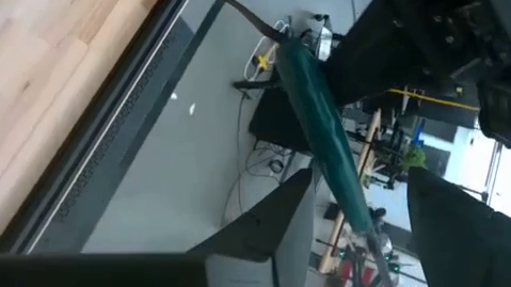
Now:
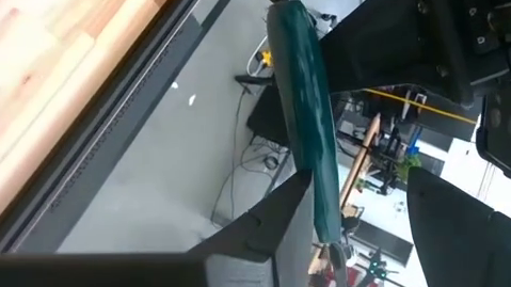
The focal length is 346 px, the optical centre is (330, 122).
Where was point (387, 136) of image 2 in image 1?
[390, 130]
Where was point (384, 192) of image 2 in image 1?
[391, 187]
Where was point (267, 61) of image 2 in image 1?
[263, 65]
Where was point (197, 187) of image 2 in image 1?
[205, 195]
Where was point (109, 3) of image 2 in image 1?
[99, 9]
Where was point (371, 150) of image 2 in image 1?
[375, 145]
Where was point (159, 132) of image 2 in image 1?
[162, 143]
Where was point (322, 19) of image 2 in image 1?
[315, 20]
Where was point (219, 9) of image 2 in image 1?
[212, 16]
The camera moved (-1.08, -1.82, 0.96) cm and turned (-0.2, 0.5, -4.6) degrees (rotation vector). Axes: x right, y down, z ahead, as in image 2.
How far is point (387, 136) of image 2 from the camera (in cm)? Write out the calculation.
Same point in image 1: (390, 130)
Lens distortion: small
With the camera's turn undone = (390, 130) rotated by (0.2, -0.5, 4.6) degrees = (386, 133)
Shift in y = 133 − 136 = -3 px, too small to triangulate
Depth ≈ 296.2 cm
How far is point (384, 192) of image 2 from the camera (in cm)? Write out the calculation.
Same point in image 1: (391, 187)
Lens distortion: small
With the camera's turn undone = (391, 187) rotated by (0.2, -0.5, 4.6) degrees = (383, 190)
Shift in y = 190 − 192 = -2 px, too small to triangulate
Depth ≈ 332.3 cm
